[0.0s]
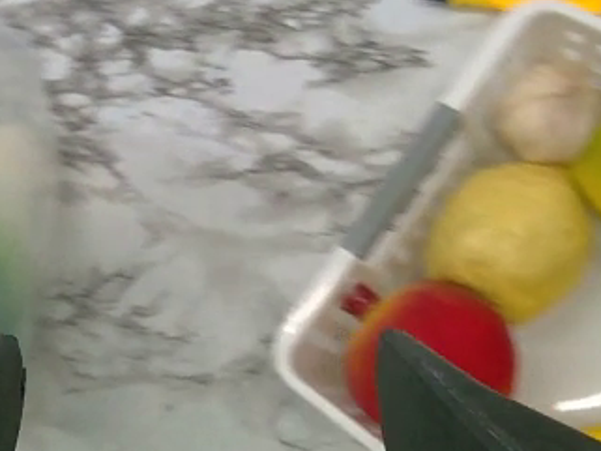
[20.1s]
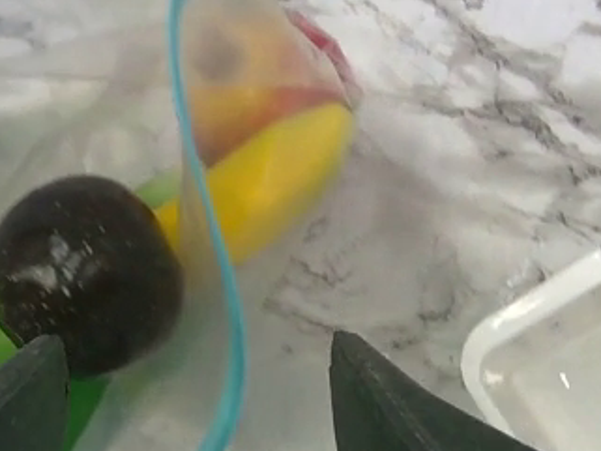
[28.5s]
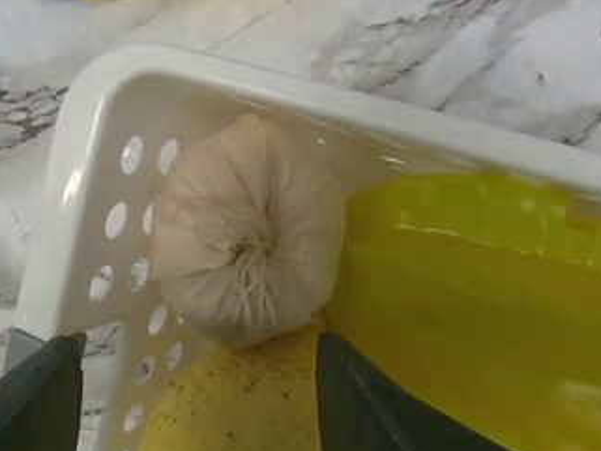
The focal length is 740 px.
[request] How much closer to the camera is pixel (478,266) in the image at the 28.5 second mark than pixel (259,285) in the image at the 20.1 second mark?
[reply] 233 mm
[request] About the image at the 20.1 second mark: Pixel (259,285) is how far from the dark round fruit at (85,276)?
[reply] roughly 193 mm
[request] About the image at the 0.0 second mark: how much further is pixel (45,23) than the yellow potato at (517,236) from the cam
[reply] roughly 191 mm
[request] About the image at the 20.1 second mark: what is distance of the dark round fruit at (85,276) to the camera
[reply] roughly 204 mm
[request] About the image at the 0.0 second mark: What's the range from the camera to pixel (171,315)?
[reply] roughly 441 mm
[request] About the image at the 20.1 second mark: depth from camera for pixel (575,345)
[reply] roughly 334 mm
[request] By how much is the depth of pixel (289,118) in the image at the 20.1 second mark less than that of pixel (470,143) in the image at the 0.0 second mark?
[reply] 106 mm
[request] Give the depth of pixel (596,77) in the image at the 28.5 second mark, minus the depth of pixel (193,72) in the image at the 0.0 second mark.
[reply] -283 mm
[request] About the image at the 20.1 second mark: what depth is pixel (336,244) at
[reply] roughly 383 mm
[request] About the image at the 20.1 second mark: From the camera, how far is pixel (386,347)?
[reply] roughly 364 mm
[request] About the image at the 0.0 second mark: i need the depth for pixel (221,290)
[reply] roughly 437 mm
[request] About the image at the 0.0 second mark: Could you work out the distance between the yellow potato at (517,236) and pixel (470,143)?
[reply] roughly 57 mm
